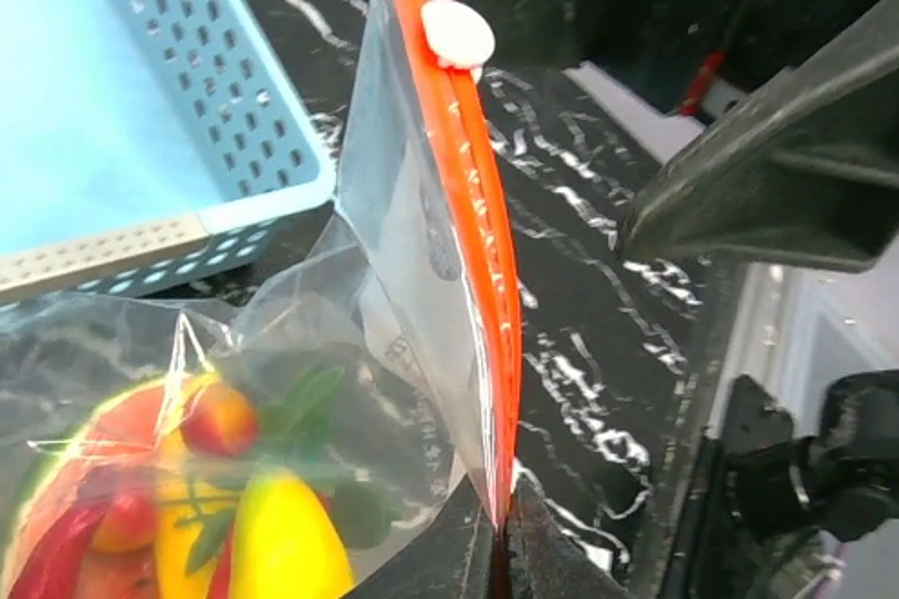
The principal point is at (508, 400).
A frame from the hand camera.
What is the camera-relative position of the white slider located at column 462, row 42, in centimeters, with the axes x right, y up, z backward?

(-0.9, 6.9, -13.7)

